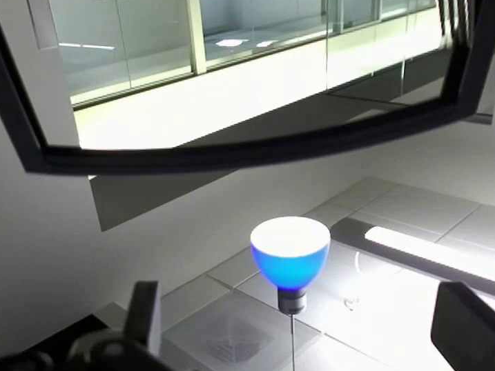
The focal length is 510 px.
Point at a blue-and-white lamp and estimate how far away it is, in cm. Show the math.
Pixel: (292, 238)
Edge pixels: (264, 275), (329, 244)
Apparent size = √((329 − 264)² + (275 − 244)²) = 72 px
Real size ≈ 18.4 cm
Depth = focal length × real size / apparent size = 510 × 18.4 / 72 = 130.3 cm
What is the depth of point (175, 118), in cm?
372.6
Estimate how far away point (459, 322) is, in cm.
14.5
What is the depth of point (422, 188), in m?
3.536
